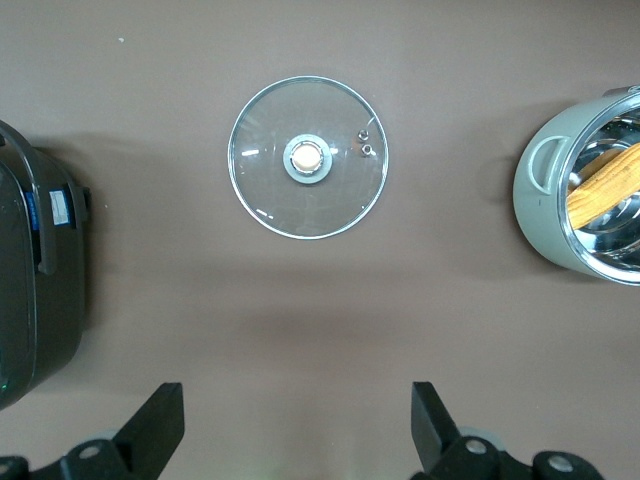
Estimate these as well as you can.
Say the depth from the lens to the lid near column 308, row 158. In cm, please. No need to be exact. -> approx. 54 centimeters
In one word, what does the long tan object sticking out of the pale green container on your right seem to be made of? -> Wood
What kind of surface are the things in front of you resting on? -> They are resting on a plain, smooth, greyish-beige surface.
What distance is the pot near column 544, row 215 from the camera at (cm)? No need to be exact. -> approx. 50 centimeters
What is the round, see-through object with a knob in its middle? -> It is a glass lid for a pot.
